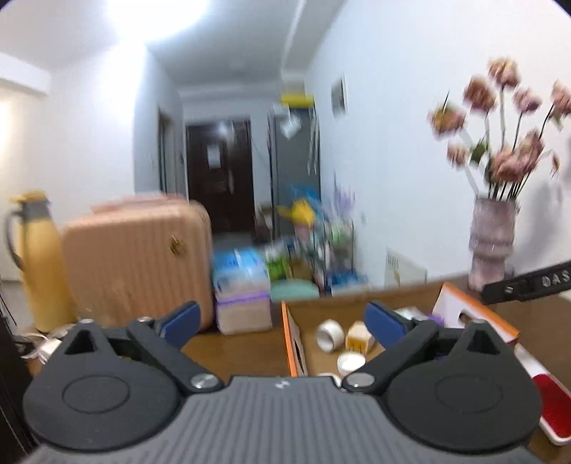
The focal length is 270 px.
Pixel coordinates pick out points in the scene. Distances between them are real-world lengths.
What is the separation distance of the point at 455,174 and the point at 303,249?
6.273 ft

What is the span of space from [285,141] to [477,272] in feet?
8.711

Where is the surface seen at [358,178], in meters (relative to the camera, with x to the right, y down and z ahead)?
(0.564, -0.452, 1.939)

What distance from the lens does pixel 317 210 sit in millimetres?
2561

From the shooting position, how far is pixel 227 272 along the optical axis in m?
0.470

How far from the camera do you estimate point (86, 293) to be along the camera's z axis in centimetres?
39.3

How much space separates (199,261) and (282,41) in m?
3.172

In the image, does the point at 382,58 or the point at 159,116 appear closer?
the point at 382,58

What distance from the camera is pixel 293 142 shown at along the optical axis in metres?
2.896

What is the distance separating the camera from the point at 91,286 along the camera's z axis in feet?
1.308

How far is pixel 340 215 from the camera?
2396mm

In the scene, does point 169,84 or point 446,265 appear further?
point 169,84

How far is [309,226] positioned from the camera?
99.59 inches

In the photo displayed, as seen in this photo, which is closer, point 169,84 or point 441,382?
point 441,382

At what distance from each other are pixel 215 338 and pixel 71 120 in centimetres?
310.5

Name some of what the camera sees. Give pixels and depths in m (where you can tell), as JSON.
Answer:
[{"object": "yellow flask", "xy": [39, 261]}, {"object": "pink suitcase", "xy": [137, 264], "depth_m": 0.413}]

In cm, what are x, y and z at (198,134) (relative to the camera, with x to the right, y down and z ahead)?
(-150.4, -183.0, 429.3)

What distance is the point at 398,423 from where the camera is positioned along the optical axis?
0.042 m
